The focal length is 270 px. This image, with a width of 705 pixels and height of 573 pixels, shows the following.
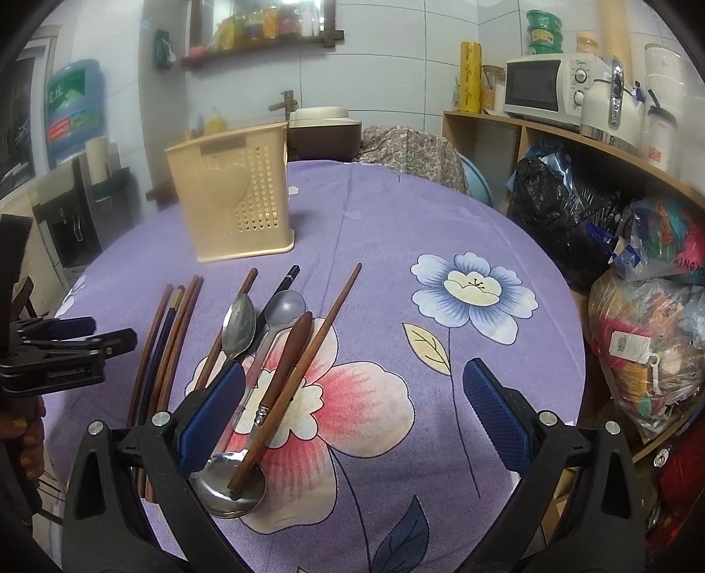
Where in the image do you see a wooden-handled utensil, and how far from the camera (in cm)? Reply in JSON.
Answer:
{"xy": [286, 353], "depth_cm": 19.4}

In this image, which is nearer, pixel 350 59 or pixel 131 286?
pixel 131 286

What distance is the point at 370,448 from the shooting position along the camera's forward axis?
0.470ft

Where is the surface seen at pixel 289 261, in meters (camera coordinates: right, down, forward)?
(-0.075, -0.027, 0.313)

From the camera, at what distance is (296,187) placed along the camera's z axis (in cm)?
54.2

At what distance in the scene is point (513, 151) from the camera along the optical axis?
0.883 meters

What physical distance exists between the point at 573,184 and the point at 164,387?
0.839m

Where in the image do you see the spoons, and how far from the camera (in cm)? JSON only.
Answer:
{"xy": [239, 326], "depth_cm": 19.8}

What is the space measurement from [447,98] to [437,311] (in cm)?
132.4

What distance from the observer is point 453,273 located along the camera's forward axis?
0.289 metres

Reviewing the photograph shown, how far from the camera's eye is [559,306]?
0.773 feet

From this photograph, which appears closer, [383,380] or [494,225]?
[383,380]

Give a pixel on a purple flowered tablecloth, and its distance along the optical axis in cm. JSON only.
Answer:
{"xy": [441, 221], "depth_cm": 39.6}

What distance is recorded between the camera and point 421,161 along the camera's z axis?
2.696ft

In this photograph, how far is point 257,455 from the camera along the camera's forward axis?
5.26 inches

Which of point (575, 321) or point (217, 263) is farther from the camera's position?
point (217, 263)

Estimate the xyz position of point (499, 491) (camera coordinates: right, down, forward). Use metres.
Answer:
(0.088, 0.124, 0.109)

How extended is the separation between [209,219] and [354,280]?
18.7 centimetres

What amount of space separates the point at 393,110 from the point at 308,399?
1328mm

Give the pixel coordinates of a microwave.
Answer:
(547,88)

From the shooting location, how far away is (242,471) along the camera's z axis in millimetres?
119
